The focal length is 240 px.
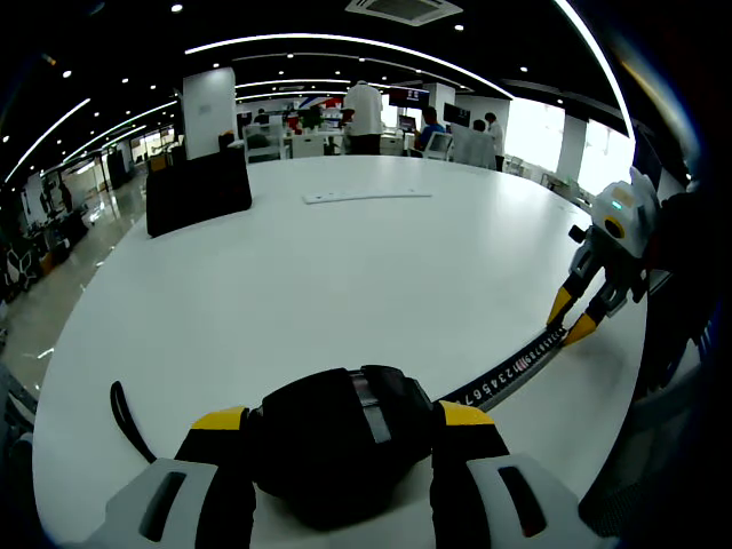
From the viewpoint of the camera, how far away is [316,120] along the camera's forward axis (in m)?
2.73

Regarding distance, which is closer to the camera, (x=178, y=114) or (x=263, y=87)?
(x=178, y=114)

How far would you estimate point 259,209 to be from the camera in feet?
1.40

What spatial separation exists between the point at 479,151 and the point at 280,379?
186.2cm

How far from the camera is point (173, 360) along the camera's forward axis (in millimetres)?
166

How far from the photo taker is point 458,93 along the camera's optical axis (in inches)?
172.34

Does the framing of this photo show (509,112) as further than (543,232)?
Yes

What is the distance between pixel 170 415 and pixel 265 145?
306.2 cm

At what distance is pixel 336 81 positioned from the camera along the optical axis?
4385mm

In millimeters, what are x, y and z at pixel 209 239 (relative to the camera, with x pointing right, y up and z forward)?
(-230, 78, 335)

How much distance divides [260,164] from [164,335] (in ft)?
2.86

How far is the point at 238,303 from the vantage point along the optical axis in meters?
0.23

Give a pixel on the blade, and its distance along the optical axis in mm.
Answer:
[528,363], 168 mm

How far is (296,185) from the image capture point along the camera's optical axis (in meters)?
0.56

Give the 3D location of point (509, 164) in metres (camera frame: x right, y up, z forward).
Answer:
(3.317, 2.652, 3.930)

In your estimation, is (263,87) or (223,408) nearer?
(223,408)

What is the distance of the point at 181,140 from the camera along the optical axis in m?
3.45

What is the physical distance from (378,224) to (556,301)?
0.935 feet
